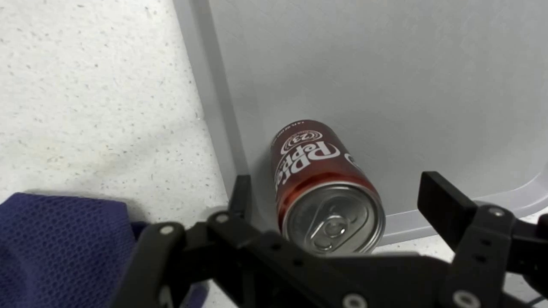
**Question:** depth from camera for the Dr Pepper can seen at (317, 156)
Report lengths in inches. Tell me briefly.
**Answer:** Looks like 7.0 in.

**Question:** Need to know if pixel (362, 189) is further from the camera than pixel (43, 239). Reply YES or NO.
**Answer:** NO

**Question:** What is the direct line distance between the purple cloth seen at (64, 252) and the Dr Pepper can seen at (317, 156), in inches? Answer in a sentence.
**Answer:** I'd say 8.0 in.

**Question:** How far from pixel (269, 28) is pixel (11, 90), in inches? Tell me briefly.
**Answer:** Just about 7.5 in.

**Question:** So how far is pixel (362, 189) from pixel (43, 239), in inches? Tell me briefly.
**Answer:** Close to 9.3 in.

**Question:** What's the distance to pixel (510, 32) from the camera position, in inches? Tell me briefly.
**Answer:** Estimated at 9.3 in.

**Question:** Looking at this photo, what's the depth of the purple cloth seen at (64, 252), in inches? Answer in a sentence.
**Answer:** I'd say 9.2 in.

